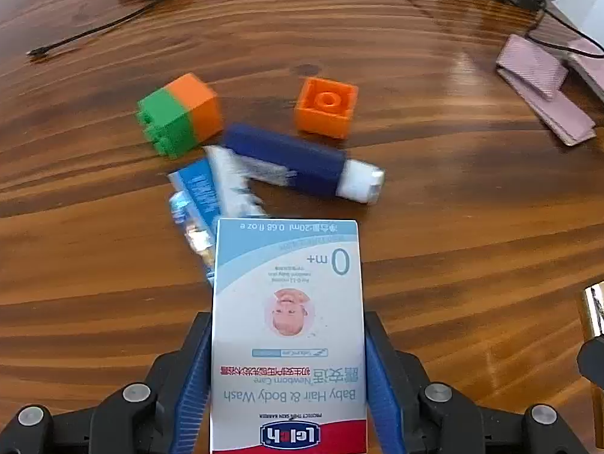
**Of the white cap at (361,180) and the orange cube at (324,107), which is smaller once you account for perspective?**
the white cap

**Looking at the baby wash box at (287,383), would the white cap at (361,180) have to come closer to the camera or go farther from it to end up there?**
closer

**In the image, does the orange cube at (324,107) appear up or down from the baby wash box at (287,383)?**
up

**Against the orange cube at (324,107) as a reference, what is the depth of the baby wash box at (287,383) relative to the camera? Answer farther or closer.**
closer

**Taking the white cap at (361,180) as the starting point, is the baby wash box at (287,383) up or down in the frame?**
down

